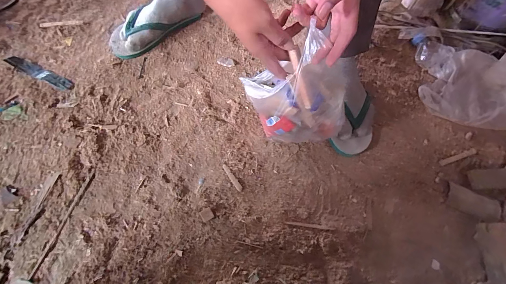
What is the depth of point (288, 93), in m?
0.387
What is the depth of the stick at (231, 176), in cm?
52.6
